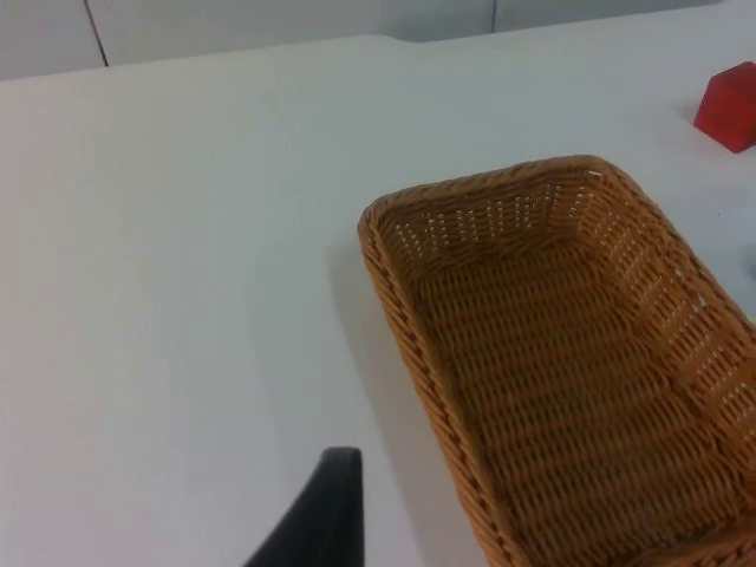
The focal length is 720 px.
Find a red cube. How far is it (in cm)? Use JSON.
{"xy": [725, 117], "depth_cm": 61.7}
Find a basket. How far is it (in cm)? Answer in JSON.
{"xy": [579, 357], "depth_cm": 47.5}
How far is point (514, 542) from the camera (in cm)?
8.7
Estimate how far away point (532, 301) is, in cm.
50.6
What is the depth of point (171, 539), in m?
0.402
